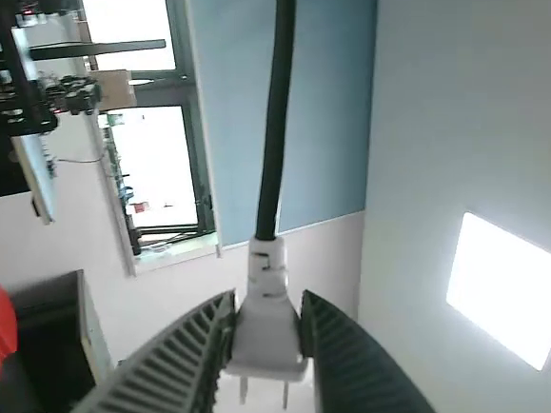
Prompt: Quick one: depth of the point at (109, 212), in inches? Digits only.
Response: 79.0

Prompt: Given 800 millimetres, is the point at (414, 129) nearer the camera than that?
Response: No.

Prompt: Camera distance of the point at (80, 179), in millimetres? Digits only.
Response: 1898

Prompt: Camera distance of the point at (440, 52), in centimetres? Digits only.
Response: 165.9

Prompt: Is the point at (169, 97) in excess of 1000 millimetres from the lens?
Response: Yes.

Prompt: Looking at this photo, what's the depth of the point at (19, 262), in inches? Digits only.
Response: 75.6

